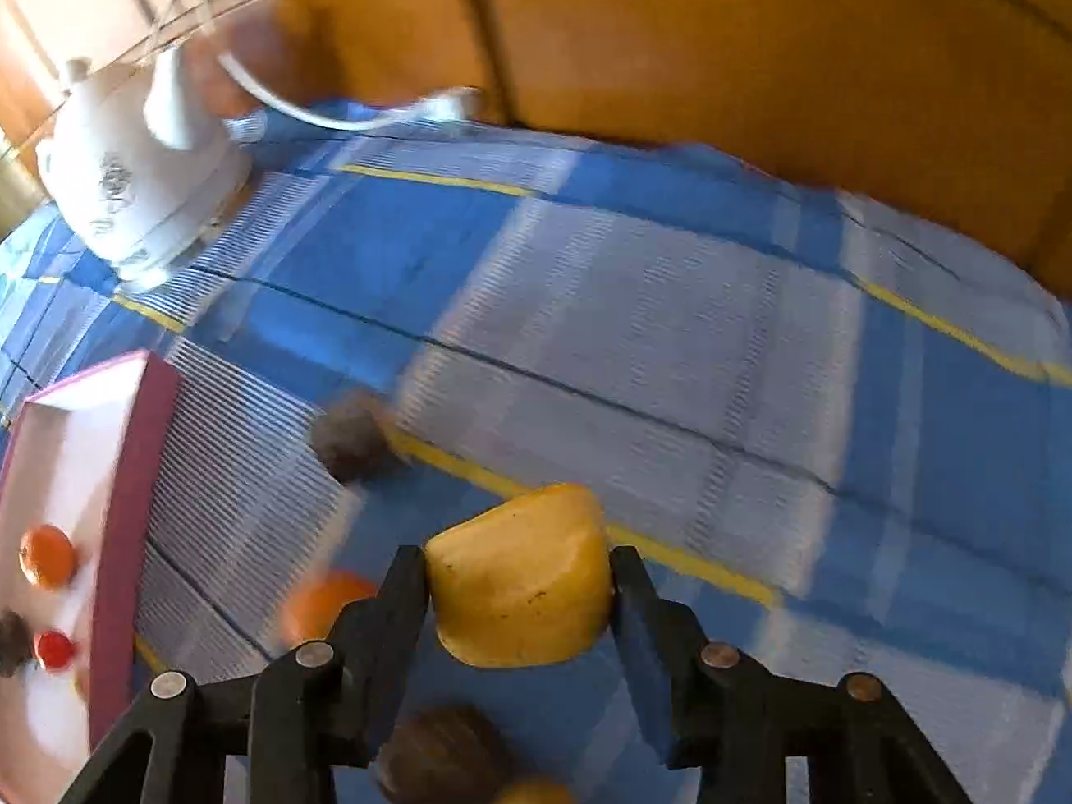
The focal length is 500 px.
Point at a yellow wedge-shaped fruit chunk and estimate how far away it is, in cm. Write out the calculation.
Pixel: (519, 577)
Edges: (431, 592), (607, 566)
Apparent size = sqrt((607 - 431)**2 + (592 - 566)**2) = 178 px
Real size ~ 3.8 cm
Distance from the camera = focal length * real size / apparent size = 500 * 3.8 / 178 = 10.7 cm
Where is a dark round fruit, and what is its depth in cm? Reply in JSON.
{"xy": [446, 763], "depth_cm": 13.2}
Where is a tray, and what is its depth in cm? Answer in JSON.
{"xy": [85, 478], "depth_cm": 23.7}
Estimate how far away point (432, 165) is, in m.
0.299
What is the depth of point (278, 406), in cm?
23.0
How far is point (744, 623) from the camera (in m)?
0.154
